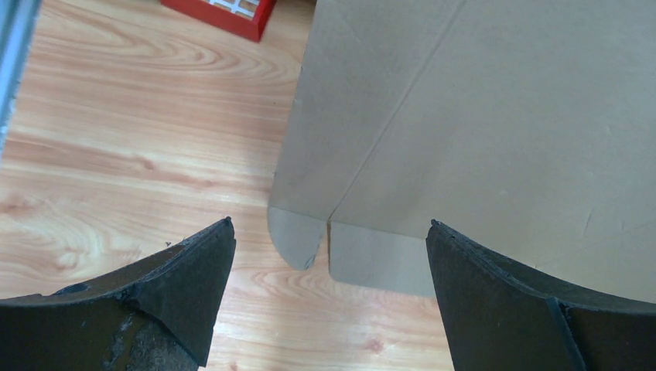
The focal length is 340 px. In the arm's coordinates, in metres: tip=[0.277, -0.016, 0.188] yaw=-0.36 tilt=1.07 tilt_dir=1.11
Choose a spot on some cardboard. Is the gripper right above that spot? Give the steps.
Cardboard: pixel (472, 117)
Going straight down, the gripper lands at: (297, 237)
Gap right in the picture ≈ 0.084 m
Gap up in the picture ≈ 0.065 m
Picture right, in the arm's axes = (cos(yaw), sin(yaw)) = (cos(-0.36), sin(-0.36)) = (0.936, -0.352)
Picture up, in the arm's axes = (-sin(yaw), cos(yaw)) = (0.352, 0.936)
Move = gap right × picture right + gap up × picture up = 0.084 × (0.936, -0.352) + 0.065 × (0.352, 0.936) = (0.102, 0.031) m
Goal = tip + move = (0.277, -0.016) + (0.102, 0.031) = (0.379, 0.015) m
Distance to move = √(0.102² + 0.031²) = 0.107 m
Lined up (within 0.02 m)? 0.107 ≥ 0.02, so no
